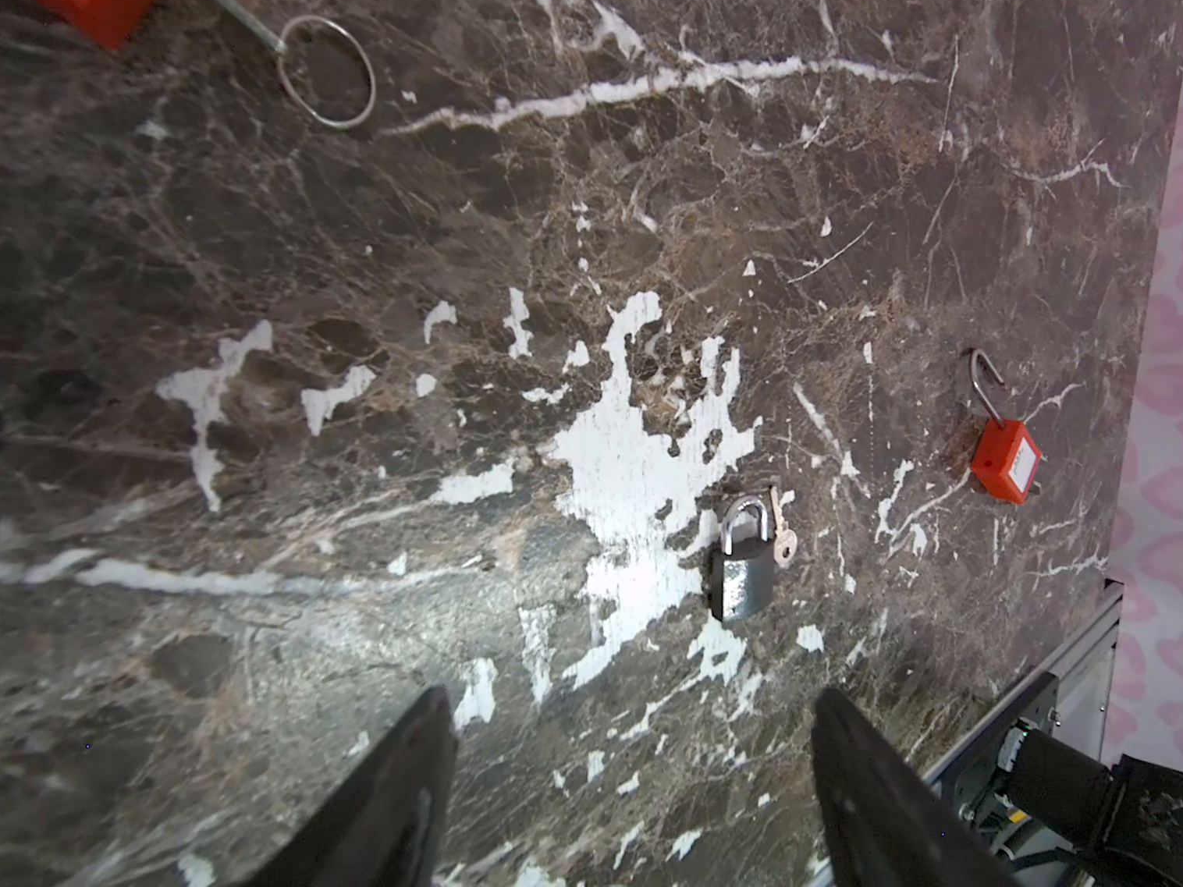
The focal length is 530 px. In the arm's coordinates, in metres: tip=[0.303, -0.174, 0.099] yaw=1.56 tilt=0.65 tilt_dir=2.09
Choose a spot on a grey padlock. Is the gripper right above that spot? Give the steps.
Grey padlock: pixel (743, 572)
Going straight down, the gripper lands at: (465, 549)
Offset right in the picture ≈ 0.115 m
Offset up in the picture ≈ -0.032 m
Picture right, in the arm's axes = (cos(yaw), sin(yaw)) = (cos(1.56), sin(1.56)) = (0.011, 1.000)
Picture up, in the arm's axes = (-sin(yaw), cos(yaw)) = (-1.000, 0.011)
Move = offset right * picture right + offset up * picture up = 0.115 * (0.011, 1.000) + (-0.032) * (-1.000, 0.011) = (0.033, 0.115) m
Target = tip + move = (0.303, -0.174) + (0.033, 0.115) = (0.336, -0.059) m
Distance to move = sqrt(0.033^2 + 0.115^2) = 0.120 m
Lined up (within 0.02 m)? 0.120 >= 0.02, so no
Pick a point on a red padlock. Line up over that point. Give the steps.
Red padlock: pixel (998, 456)
Going straight down, the gripper lands at: (465, 549)
Offset right in the picture ≈ 0.345 m
Offset up in the picture ≈ -0.012 m, after correcting for the viewing angle (in raw pixels, the point is above the landing spot)
Picture right, in the arm's axes = (cos(yaw), sin(yaw)) = (cos(1.56), sin(1.56)) = (0.011, 1.000)
Picture up, in the arm's axes = (-sin(yaw), cos(yaw)) = (-1.000, 0.011)
Move = offset right * picture right + offset up * picture up = 0.345 * (0.011, 1.000) + (-0.012) * (-1.000, 0.011) = (0.016, 0.345) m
Target = tip + move = (0.303, -0.174) + (0.016, 0.345) = (0.319, 0.171) m
Distance to move = sqrt(0.016^2 + 0.345^2) = 0.345 m
Already lined up (within 0.02 m)? 0.345 >= 0.02, so no
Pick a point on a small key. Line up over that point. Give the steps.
Small key: pixel (783, 546)
Going straight down, the gripper lands at: (465, 549)
Offset right in the picture ≈ 0.153 m
Offset up in the picture ≈ -0.032 m
Picture right, in the arm's axes = (cos(yaw), sin(yaw)) = (cos(1.56), sin(1.56)) = (0.011, 1.000)
Picture up, in the arm's axes = (-sin(yaw), cos(yaw)) = (-1.000, 0.011)
Move = offset right * picture right + offset up * picture up = 0.153 * (0.011, 1.000) + (-0.032) * (-1.000, 0.011) = (0.034, 0.153) m
Target = tip + move = (0.303, -0.174) + (0.034, 0.153) = (0.337, -0.021) m
Distance to move = sqrt(0.034^2 + 0.153^2) = 0.157 m
Already lined up (within 0.02 m)? 0.157 >= 0.02, so no
